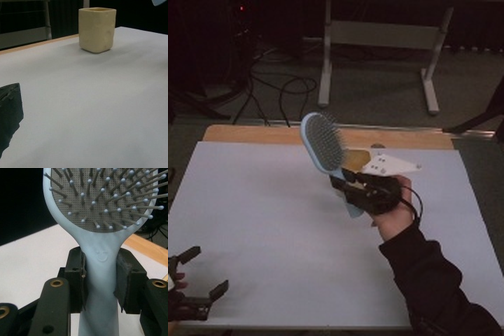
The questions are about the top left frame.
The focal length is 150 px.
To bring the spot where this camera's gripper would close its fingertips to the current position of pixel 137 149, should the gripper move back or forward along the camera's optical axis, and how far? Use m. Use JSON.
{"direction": "forward", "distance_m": 0.061}

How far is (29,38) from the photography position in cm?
171.1

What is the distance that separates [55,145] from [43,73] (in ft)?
0.633

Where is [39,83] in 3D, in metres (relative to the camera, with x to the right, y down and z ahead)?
(-0.088, -0.001, 0.298)

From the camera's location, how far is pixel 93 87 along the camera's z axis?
286 mm

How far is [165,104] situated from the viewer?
244 mm

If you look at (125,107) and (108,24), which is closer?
(125,107)

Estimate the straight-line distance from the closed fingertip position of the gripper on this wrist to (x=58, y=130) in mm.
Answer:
108

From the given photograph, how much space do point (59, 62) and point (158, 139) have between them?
0.918ft

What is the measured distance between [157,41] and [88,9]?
11.10 inches

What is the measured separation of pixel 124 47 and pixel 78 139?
0.379m

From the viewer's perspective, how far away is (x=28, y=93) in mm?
269

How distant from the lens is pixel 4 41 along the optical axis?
5.428 ft

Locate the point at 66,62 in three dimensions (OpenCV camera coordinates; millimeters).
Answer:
(-44, -56, 388)

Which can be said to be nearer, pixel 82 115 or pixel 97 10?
pixel 82 115

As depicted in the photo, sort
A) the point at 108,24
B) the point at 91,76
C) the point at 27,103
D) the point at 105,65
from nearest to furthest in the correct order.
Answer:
the point at 27,103 < the point at 91,76 < the point at 105,65 < the point at 108,24

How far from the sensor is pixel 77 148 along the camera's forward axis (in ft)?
0.574

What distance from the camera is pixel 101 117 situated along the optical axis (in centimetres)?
21.9

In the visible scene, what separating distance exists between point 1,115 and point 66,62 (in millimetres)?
326

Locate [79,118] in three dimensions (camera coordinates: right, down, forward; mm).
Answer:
(-7, 49, 218)

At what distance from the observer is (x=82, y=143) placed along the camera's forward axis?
181mm

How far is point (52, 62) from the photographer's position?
0.388 metres

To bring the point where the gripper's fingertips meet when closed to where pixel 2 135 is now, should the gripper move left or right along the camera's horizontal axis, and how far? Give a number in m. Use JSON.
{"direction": "left", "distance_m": 0.047}

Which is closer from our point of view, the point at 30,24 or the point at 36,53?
the point at 36,53

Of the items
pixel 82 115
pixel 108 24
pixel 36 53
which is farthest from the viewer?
pixel 36 53

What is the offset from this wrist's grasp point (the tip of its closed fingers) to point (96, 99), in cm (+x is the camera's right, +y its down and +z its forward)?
(1.2, 1.8, 14.3)

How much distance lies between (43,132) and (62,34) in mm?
2025
